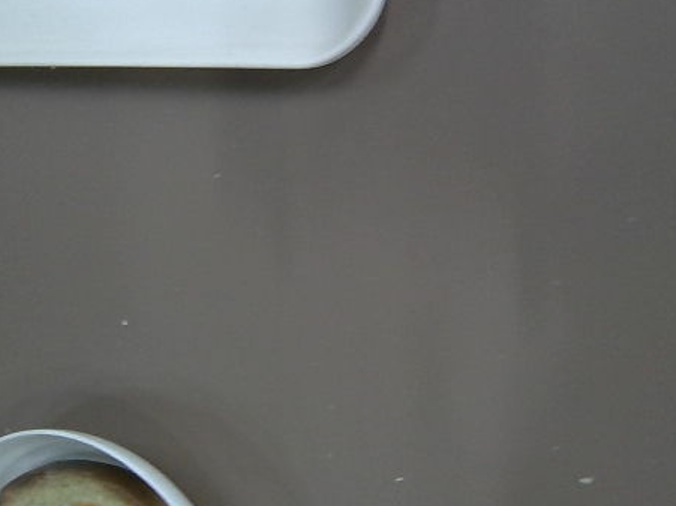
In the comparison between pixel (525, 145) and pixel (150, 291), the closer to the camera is pixel (525, 145).
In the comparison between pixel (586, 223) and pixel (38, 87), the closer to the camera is pixel (586, 223).
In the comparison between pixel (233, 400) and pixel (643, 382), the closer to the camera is pixel (643, 382).
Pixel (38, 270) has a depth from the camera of 35.7 cm.
